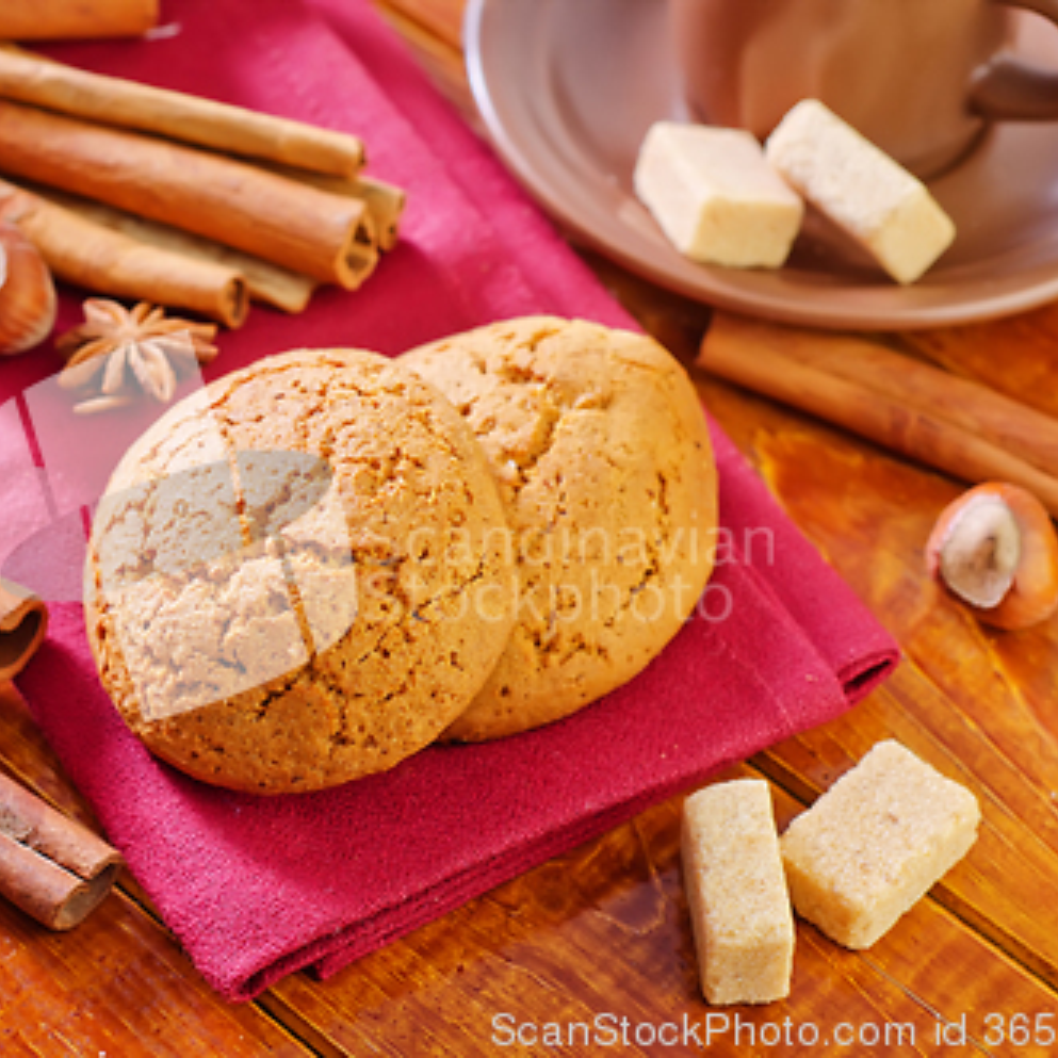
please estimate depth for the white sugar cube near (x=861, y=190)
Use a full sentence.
The camera sees the white sugar cube near (x=861, y=190) at a depth of 284 millimeters.
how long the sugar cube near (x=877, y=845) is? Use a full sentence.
The estimate for the length of the sugar cube near (x=877, y=845) is 25 millimeters.
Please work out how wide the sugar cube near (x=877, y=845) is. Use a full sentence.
A grasp on the sugar cube near (x=877, y=845) requires a jaw opening of about 18 millimeters.
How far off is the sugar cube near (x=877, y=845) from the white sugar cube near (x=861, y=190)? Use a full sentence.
Measured point to point, the white sugar cube near (x=861, y=190) and the sugar cube near (x=877, y=845) are 99 millimeters apart.
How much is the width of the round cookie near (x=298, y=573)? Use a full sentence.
Measured across, the round cookie near (x=298, y=573) comes to 57 millimeters.
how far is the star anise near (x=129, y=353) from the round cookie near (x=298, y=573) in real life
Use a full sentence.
Between the round cookie near (x=298, y=573) and the star anise near (x=129, y=353), the distance is 57 millimeters.
